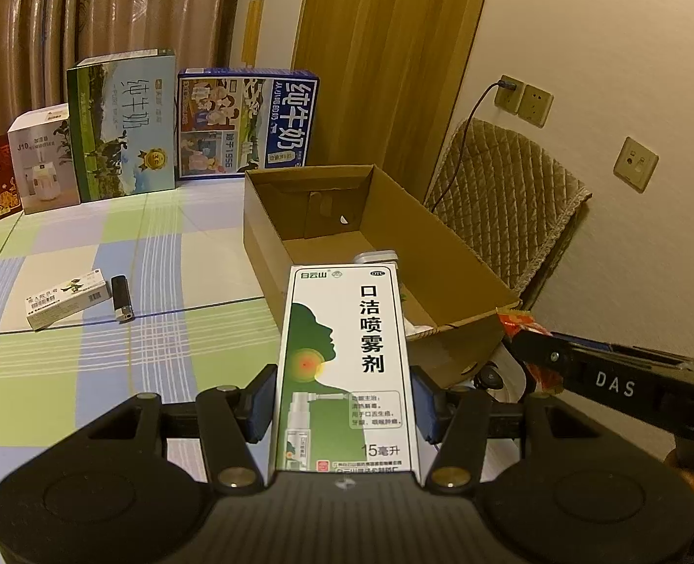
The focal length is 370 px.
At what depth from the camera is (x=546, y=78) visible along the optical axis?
2.227ft

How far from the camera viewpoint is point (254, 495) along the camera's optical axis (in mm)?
56

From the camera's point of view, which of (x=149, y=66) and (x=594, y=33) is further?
(x=594, y=33)

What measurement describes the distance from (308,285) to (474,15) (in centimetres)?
101.5

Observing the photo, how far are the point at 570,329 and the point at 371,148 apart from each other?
0.69 m

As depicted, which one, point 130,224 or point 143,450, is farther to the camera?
point 130,224

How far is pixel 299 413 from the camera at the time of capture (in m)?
0.13

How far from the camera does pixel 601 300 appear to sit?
0.68 m

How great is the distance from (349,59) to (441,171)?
1.323 ft

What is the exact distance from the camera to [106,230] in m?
0.53

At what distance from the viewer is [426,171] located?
108.7cm

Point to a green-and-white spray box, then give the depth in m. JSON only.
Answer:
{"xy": [347, 365], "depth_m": 0.146}

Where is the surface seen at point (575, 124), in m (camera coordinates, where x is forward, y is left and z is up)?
(0.650, -0.513, 0.353)

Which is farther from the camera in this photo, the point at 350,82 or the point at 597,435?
the point at 350,82

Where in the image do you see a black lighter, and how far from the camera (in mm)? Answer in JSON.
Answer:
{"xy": [122, 304], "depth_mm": 415}

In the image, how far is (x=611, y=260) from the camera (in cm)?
64.6

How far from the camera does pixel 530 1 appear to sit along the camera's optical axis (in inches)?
24.75

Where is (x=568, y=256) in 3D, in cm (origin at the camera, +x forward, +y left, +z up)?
(74.8, -51.8, 6.0)

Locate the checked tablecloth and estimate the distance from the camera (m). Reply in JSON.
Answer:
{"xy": [110, 365], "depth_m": 0.351}

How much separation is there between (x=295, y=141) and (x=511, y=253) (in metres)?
0.55

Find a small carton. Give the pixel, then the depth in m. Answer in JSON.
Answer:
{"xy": [68, 299], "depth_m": 0.371}
